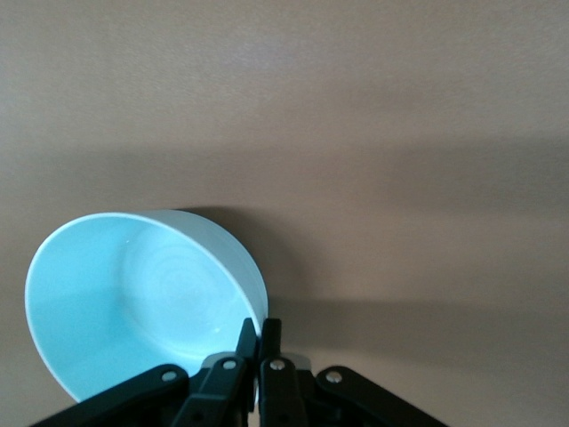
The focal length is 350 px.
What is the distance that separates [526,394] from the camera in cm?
16.8

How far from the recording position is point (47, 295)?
158mm

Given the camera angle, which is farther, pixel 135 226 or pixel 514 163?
pixel 135 226

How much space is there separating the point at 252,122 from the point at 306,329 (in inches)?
4.33

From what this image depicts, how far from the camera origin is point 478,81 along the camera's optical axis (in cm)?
13.5

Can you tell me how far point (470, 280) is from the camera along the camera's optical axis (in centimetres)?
15.8

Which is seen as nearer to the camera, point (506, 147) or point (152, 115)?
point (506, 147)

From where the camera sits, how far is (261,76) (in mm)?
152

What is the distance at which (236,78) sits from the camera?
0.507 feet

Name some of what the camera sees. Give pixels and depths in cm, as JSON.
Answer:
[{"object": "blue bowl", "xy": [134, 303], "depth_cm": 19.5}]

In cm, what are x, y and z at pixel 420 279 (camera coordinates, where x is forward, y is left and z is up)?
(16.3, -6.3, -3.1)

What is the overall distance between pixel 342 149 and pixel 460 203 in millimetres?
56

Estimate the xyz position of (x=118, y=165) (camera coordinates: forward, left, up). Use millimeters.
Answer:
(180, 89, 26)

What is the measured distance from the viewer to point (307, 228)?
6.58 inches

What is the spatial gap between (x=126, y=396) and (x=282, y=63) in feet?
0.45

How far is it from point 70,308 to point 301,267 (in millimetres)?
116

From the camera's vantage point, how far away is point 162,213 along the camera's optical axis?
15.9cm

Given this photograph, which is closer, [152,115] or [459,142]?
[459,142]
